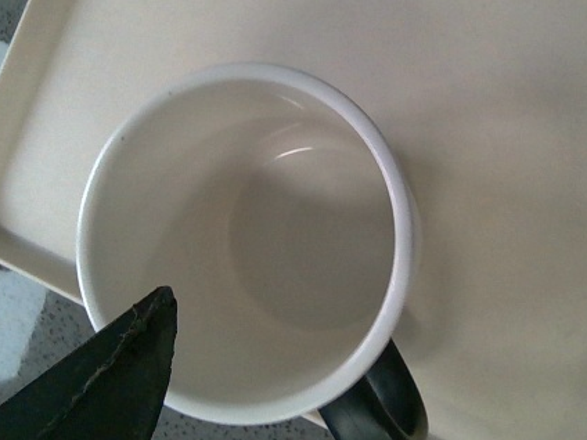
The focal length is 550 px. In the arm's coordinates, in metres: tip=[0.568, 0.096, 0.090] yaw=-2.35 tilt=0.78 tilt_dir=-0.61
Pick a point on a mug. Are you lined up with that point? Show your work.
Mug: pixel (251, 193)
Spot straight below the gripper: (428, 313)
Gap right in the image ~ -0.074 m
Gap up in the image ~ 0.049 m
Image right, in the arm's axes = (cos(yaw), sin(yaw)) = (cos(-2.35), sin(-2.35)) = (-0.703, -0.711)
Image up, in the arm's axes = (-sin(yaw), cos(yaw)) = (0.711, -0.703)
Move = gap right * image right + gap up * image up = -0.074 * (-0.703, -0.711) + 0.049 * (0.711, -0.703) = (0.087, 0.018) m
Target = tip + move = (0.568, 0.096) + (0.087, 0.018) = (0.655, 0.114) m
Distance to move = sqrt(0.087**2 + 0.018**2) = 0.089 m
Lined up (within 0.02 m)? 0.089 >= 0.02, so no
